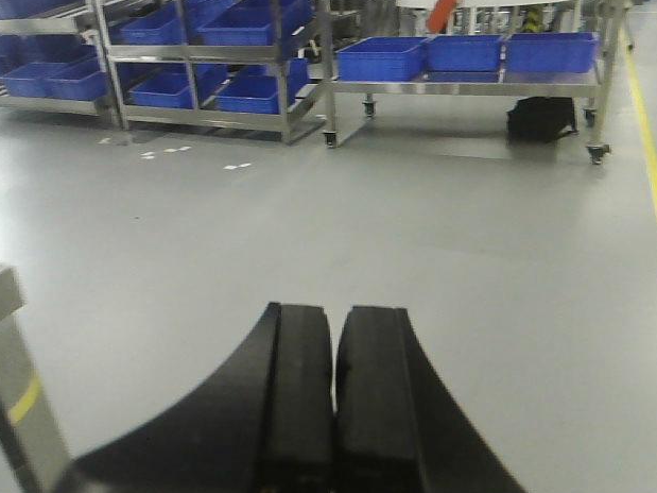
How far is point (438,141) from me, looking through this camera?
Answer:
Approximately 2943 millimeters.
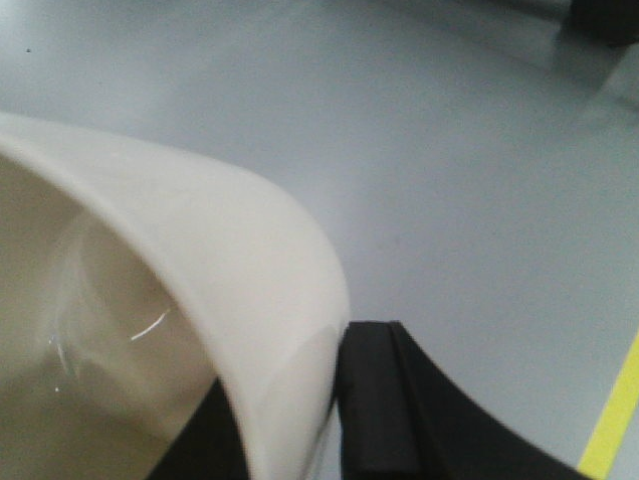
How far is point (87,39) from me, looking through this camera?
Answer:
Approximately 1781 millimeters.
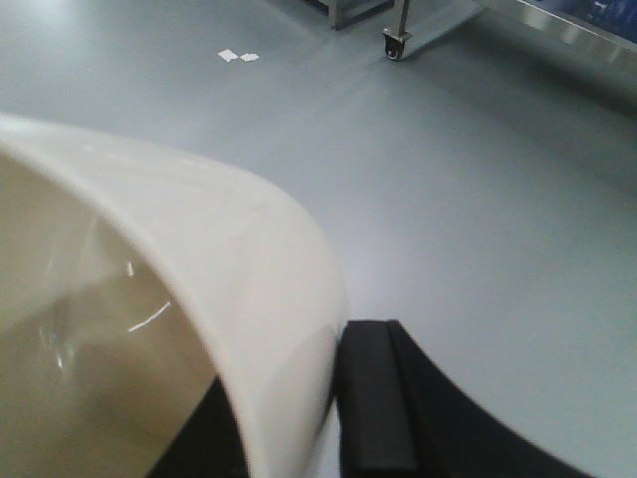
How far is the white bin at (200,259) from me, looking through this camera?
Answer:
Approximately 135 millimeters.
